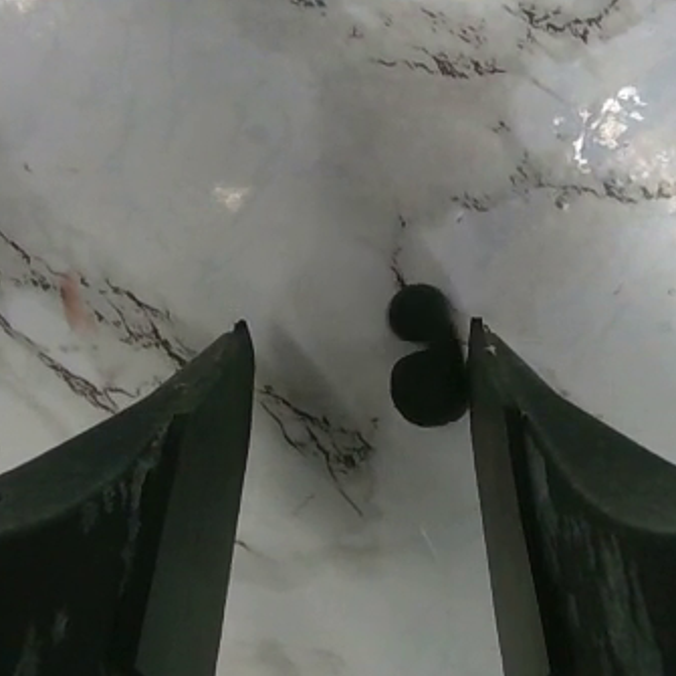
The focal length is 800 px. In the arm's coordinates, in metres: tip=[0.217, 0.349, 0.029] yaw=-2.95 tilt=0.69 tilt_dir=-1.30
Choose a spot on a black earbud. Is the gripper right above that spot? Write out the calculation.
Black earbud: pixel (428, 380)
Where the gripper would land: (365, 329)
Gap right in the picture ≈ 0.013 m
Gap up in the picture ≈ -0.011 m
Picture right, in the arm's axes = (cos(yaw), sin(yaw)) = (cos(-2.95), sin(-2.95)) = (-0.982, -0.190)
Picture up, in the arm's axes = (-sin(yaw), cos(yaw)) = (0.190, -0.982)
Move = gap right * picture right + gap up * picture up = 0.013 * (-0.982, -0.190) + (-0.011) * (0.190, -0.982) = (-0.015, 0.008) m
Goal = tip + move = (0.217, 0.349) + (-0.015, 0.008) = (0.202, 0.357) m
Length of the move = sqrt((-0.015)^2 + 0.008^2) = 0.017 m
Lined up (within 0.02 m)? 0.017 < 0.02, so yes
